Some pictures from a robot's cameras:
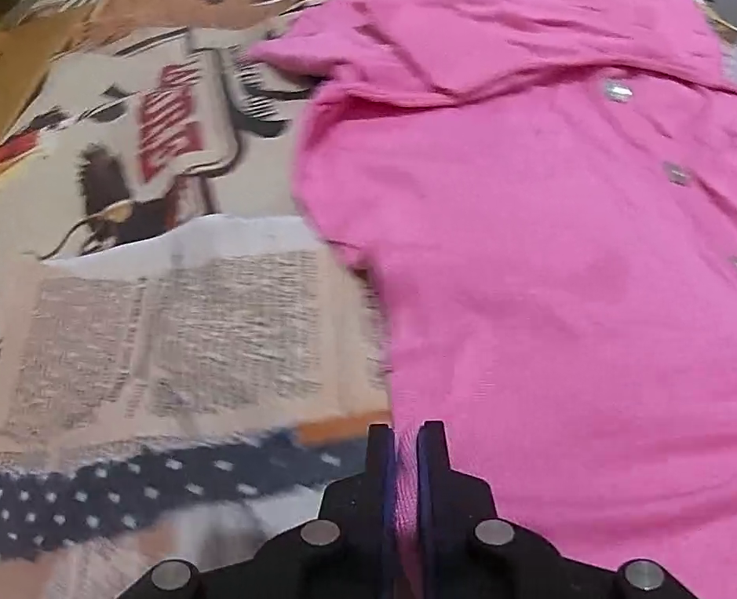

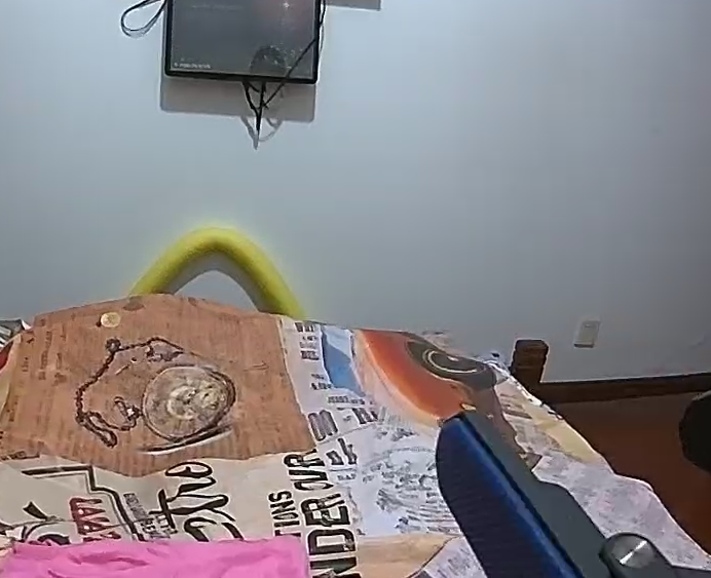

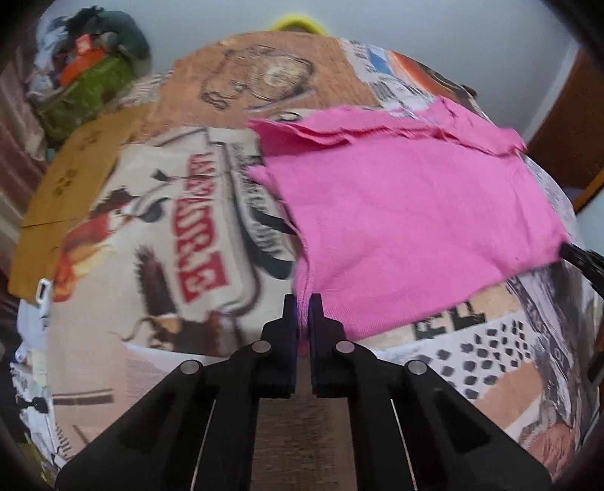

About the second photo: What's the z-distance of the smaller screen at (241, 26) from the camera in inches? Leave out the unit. 57.8
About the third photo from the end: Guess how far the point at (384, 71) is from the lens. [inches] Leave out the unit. 8.8
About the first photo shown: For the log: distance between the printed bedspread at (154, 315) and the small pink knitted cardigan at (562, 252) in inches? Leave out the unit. 6.3
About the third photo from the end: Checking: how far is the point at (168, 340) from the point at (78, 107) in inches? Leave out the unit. 11.5
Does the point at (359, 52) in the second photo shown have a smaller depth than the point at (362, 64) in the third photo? no
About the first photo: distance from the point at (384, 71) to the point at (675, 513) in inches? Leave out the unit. 9.0
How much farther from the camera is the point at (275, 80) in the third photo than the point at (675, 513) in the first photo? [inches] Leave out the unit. 9.4
